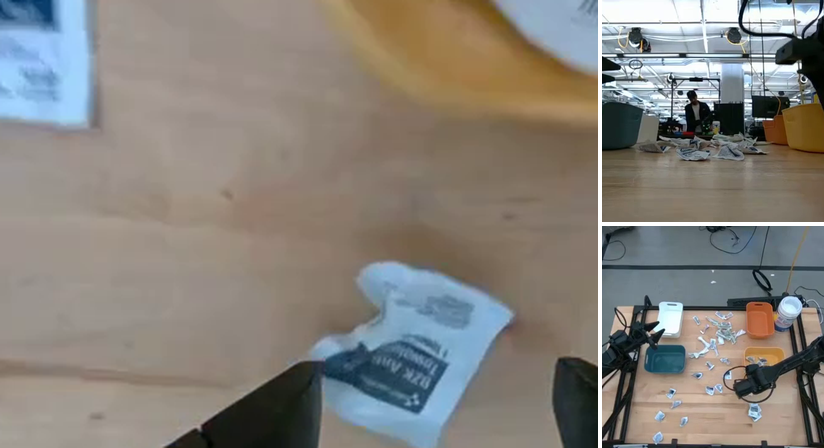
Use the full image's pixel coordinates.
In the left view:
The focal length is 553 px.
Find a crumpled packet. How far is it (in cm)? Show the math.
Location: (411, 351)
Edges: (357, 424), (446, 276)
Apparent span = √((446 − 357)² + (424 − 276)²) = 173 px
Actual span ≈ 5.2 cm
Distance = focal length × actual span ÷ apparent span = 553 × 5.2 ÷ 173 = 16.6 cm
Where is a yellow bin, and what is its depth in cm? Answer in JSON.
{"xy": [483, 75], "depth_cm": 14.2}
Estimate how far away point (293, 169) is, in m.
0.152
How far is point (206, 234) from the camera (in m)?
0.155
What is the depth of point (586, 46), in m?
0.136
